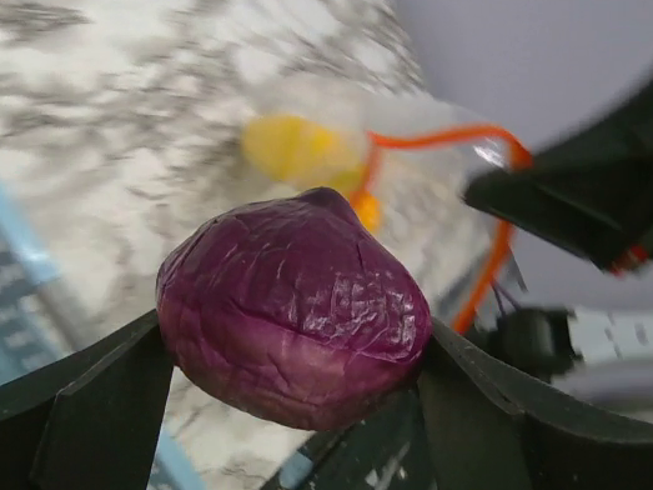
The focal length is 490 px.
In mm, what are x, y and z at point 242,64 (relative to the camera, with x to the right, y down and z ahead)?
(-82, -177, 484)

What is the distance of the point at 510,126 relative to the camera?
0.784 m

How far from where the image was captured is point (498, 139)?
0.848 feet

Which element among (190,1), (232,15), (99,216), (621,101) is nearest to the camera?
(621,101)

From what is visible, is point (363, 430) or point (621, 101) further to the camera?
point (363, 430)

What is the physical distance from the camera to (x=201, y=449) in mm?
340

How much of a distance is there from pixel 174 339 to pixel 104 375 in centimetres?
2.0

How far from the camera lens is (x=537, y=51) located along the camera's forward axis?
28.78 inches

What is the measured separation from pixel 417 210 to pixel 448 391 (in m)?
0.569

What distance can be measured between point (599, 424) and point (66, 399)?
8.4 cm

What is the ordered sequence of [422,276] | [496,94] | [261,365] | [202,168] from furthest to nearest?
1. [496,94]
2. [422,276]
3. [202,168]
4. [261,365]

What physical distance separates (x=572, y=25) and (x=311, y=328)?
2.485ft

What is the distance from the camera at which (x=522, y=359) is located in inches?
20.62

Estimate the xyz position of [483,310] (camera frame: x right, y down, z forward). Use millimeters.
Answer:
(235, 98, 732)

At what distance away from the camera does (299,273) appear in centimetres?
11.3

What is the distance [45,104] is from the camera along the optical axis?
12.82 inches

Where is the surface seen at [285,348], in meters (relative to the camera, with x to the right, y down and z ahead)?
(-0.009, 0.023, 0.106)

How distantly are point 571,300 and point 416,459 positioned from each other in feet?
1.569

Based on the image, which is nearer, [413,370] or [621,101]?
[413,370]

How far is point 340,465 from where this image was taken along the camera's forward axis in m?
0.437

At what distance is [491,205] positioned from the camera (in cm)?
26.4

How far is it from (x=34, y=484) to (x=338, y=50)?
0.624m

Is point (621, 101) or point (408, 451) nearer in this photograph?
point (621, 101)
